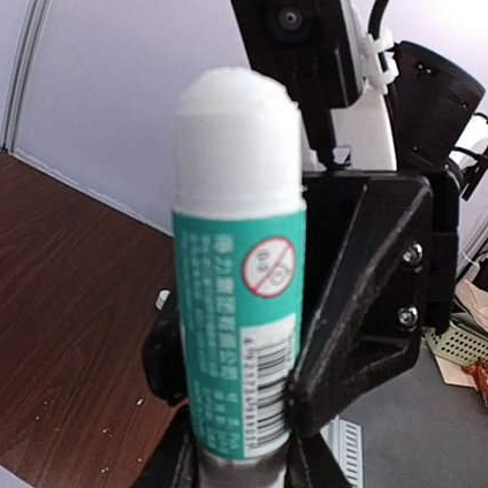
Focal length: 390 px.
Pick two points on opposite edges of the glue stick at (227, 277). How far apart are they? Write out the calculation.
Physical size ≈ 2.0 cm
Endpoints: (177, 277), (302, 277)
Size in pixels = 302 - 177 = 125 px
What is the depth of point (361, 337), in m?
0.118
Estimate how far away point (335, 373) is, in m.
0.072
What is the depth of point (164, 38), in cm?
65.1
